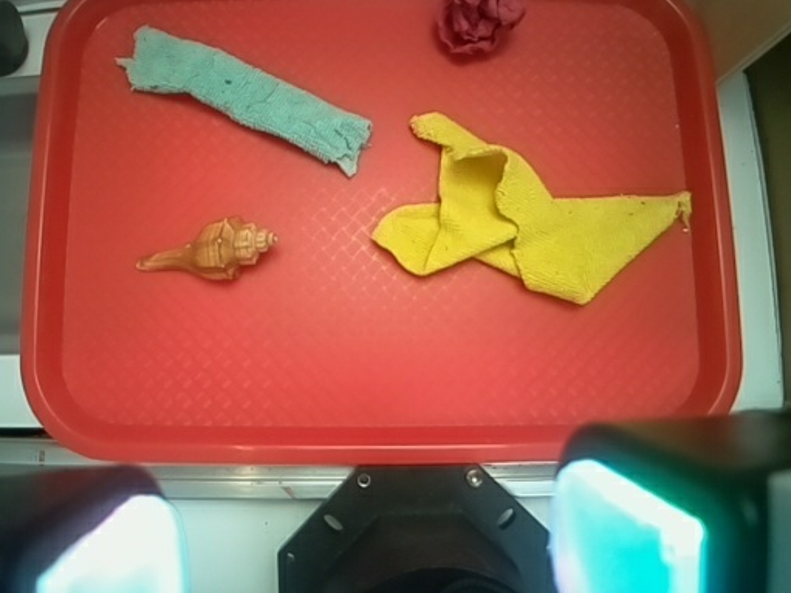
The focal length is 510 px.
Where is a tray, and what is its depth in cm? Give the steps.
Location: (366, 380)
Endpoints: (31, 211), (728, 211)
Span in the image = 728 - 31 = 697 px
Real span: about 41.8 cm
Depth = focal length * real span / span in the image = 510 * 41.8 / 697 = 30.6 cm
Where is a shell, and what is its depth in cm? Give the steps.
Location: (217, 251)
Endpoints: (197, 235), (220, 281)
Span in the image = sqrt((220 - 197)^2 + (281 - 235)^2) = 51 px
Real span: about 2.8 cm
Depth = focal length * real span / span in the image = 510 * 2.8 / 51 = 28.0 cm
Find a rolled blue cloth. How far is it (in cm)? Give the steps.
Location: (243, 93)
Endpoints: (234, 120), (255, 68)
Span in the image = sqrt((255 - 234)^2 + (120 - 68)^2) = 56 px
Real span: about 3.5 cm
Depth = focal length * real span / span in the image = 510 * 3.5 / 56 = 31.9 cm
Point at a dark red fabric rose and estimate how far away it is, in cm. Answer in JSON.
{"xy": [479, 10], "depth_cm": 30.8}
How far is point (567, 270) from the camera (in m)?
0.291
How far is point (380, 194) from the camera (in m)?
0.308
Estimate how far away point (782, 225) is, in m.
0.311
